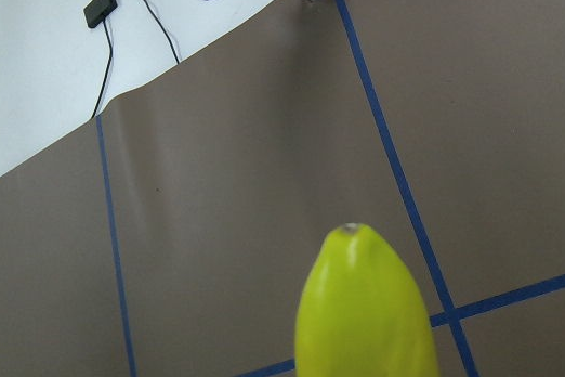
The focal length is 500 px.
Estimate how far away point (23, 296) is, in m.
0.72
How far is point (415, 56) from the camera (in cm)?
50.9
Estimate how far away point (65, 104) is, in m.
0.94
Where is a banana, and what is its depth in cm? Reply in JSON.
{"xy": [366, 359], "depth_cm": 12.0}
